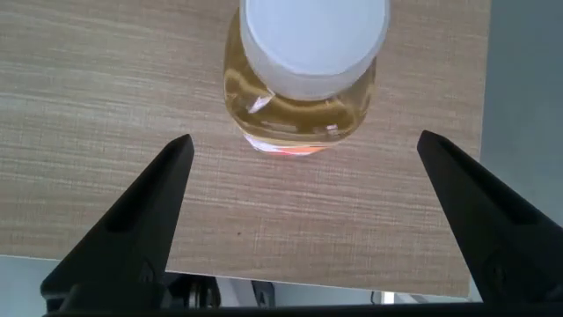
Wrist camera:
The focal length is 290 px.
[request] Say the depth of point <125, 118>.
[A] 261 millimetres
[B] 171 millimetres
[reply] A
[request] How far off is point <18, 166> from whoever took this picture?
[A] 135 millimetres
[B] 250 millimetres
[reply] B
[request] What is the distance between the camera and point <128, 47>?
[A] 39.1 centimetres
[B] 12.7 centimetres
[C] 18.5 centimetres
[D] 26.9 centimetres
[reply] D
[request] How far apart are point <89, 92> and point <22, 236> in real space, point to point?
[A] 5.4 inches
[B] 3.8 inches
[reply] A
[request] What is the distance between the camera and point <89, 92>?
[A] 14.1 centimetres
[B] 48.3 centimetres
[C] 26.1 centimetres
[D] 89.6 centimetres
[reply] C
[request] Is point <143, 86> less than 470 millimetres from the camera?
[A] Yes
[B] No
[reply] A
